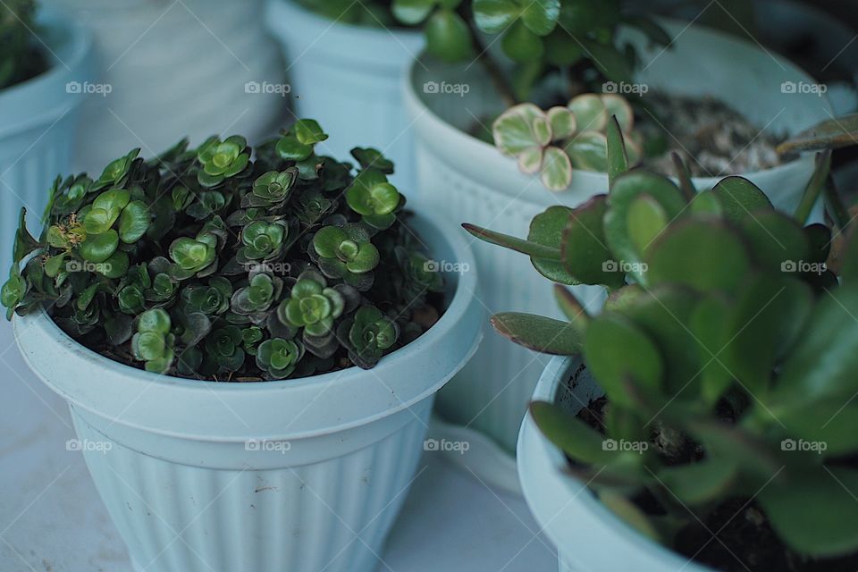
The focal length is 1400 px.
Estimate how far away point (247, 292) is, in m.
0.44
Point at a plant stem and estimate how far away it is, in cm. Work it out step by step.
Position in the image: (492, 67)
Opposite edges: (465, 18), (512, 105)
Size in the image = √((512 − 465)² + (105 − 18)²) = 99 px
True size ≈ 4.3 cm
Distance from the camera = focal length × true size ÷ size in the image = 1400 × 4.3 ÷ 99 = 60.8 cm
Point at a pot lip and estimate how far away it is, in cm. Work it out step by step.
Position in the image: (295, 389)
Opposite edges: (48, 385), (477, 342)
Size in the image = √((477 − 48)² + (385 − 342)²) = 431 px
True size ≈ 13.6 cm
Distance from the camera = focal length × true size ÷ size in the image = 1400 × 13.6 ÷ 431 = 44.2 cm
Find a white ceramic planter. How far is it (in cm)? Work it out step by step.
Position in the image: (518, 195)
Opposite edges: (440, 395), (758, 48)
Size in the image = √((758 − 440)² + (395 − 48)²) = 471 px
True size ≈ 19.0 cm
Distance from the camera = focal length × true size ÷ size in the image = 1400 × 19.0 ÷ 471 = 56.5 cm
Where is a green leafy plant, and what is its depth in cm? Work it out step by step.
Position in the image: (229, 259)
Opposite edges: (14, 259), (440, 273)
Size in the image = √((440 − 14)² + (273 − 259)²) = 426 px
True size ≈ 13.8 cm
Distance from the camera = focal length × true size ÷ size in the image = 1400 × 13.8 ÷ 426 = 45.4 cm
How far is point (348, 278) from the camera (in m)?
0.45
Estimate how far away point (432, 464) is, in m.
0.57
